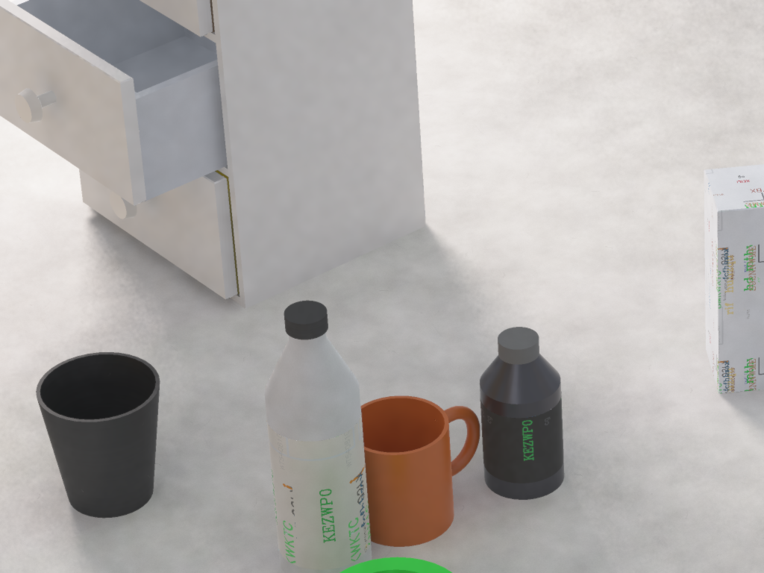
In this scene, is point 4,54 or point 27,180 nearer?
point 4,54

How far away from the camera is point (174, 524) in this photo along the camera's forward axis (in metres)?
2.615

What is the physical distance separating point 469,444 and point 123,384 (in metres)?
0.262

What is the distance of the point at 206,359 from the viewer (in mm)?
2797

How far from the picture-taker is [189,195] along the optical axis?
283.5 cm

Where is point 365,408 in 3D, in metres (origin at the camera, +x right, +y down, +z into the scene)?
(-0.012, 0.089, 2.586)

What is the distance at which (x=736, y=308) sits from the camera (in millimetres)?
2675

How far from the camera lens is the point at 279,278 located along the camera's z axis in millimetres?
2866

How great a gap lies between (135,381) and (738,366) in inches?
18.08

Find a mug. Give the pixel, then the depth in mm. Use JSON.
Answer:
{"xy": [412, 467], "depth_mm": 2539}

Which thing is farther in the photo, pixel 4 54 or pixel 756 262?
pixel 4 54

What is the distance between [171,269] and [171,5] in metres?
0.266

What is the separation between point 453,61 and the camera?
3181 mm

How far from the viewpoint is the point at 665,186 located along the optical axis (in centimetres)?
297.8

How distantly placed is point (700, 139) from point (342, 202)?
1.149 feet

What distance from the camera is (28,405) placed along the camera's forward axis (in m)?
2.757

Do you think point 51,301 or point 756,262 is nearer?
point 756,262

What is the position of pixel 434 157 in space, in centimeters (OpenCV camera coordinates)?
(4.5, -11.1, 304.1)
